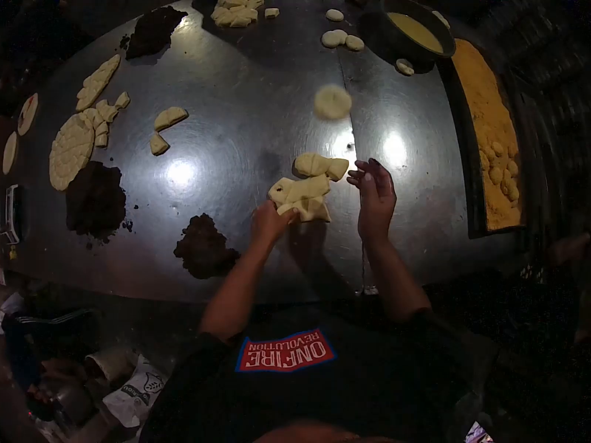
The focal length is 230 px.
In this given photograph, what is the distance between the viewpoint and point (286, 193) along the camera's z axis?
0.547m

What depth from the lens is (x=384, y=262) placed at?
1.241 feet

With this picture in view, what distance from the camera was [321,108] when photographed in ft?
1.121

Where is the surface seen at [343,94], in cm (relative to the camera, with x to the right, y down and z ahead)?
(8.5, -21.5, 33.7)

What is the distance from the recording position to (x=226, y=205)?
1.867 ft

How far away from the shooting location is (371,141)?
1.903 feet

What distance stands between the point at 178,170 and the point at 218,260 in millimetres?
275

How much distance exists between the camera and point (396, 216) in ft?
1.913

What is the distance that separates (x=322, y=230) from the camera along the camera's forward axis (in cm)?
57.4

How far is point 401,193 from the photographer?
22.77 inches

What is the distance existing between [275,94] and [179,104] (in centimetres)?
29.6

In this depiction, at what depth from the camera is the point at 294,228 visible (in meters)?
0.553

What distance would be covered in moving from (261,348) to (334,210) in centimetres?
38.7

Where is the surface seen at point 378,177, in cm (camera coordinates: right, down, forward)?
(13.8, -7.2, 35.5)

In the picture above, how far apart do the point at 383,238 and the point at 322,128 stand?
0.361m

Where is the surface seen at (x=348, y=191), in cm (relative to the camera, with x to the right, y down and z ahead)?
(14.1, -7.9, 59.1)

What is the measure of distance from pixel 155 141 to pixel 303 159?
0.439m

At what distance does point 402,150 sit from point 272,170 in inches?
14.78
